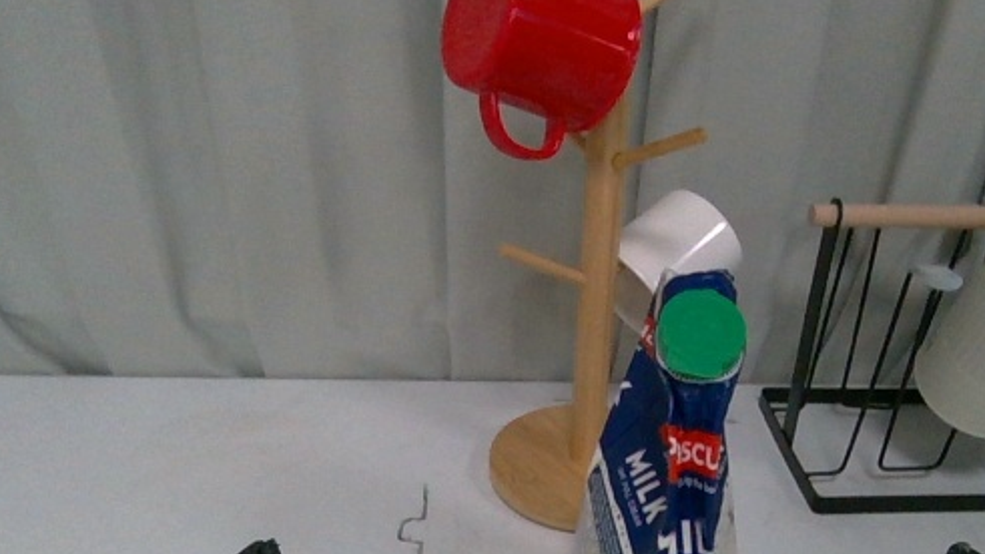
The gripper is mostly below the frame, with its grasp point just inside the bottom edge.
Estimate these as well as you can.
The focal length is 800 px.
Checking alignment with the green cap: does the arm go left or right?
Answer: right
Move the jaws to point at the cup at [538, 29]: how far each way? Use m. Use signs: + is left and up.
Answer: [0.002, 0.029]
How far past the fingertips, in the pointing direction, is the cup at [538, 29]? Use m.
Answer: 0.295
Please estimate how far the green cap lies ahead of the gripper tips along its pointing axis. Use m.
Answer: 0.153
